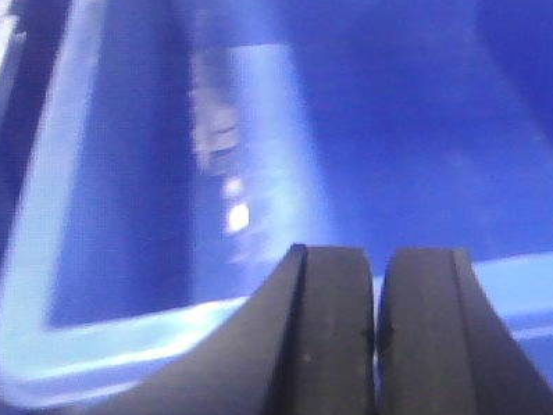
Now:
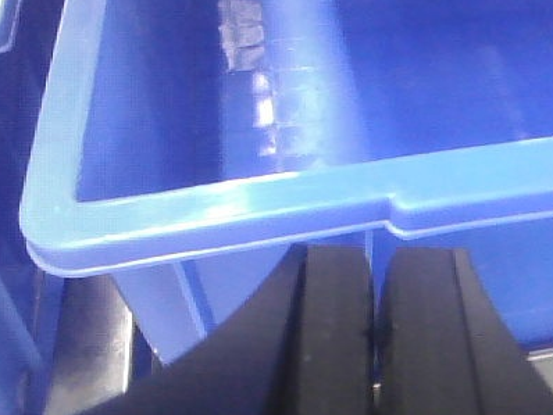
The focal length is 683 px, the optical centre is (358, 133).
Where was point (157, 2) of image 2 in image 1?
[134, 113]
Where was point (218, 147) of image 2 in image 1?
[188, 254]
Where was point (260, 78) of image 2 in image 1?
[231, 183]
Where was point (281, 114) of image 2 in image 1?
[252, 219]
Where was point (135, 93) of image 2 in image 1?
[108, 208]
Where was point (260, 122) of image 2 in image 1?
[231, 228]
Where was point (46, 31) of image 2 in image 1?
[22, 144]
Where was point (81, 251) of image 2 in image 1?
[48, 384]
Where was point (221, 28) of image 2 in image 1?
[194, 132]
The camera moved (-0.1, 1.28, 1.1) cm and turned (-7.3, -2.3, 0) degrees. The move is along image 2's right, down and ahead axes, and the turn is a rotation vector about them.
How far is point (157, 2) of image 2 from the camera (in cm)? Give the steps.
In image 1: (134, 113)
Lens distortion: small
With the camera's turn undone = (134, 113) rotated by (7.3, 2.3, 0) degrees = (162, 26)
Disparity in y = 26 - 2 = 24 px
Pixels from centre = 26 - 133 = -107 px
Depth = (focal length * move down - pixels from centre * move ahead) / disparity = (683 * 1.28 - (-107) * 1.1) / 24 = (874.24 - (-117.7)) / 24 = 991.94 / 24 = 41.3 cm
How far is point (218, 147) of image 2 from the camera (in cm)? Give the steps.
In image 1: (188, 254)
Lens distortion: small
With the camera's turn undone = (188, 254) rotated by (7.3, 2.3, 0) degrees = (219, 165)
Disparity in y = 165 - 147 = 18 px
Pixels from centre = 165 - 133 = 32 px
Depth = (focal length * move down - pixels from centre * move ahead) / disparity = (683 * 1.28 - 32 * 1.1) / 18 = (874.24 - 35.2) / 18 = 839.04 / 18 = 46.6 cm
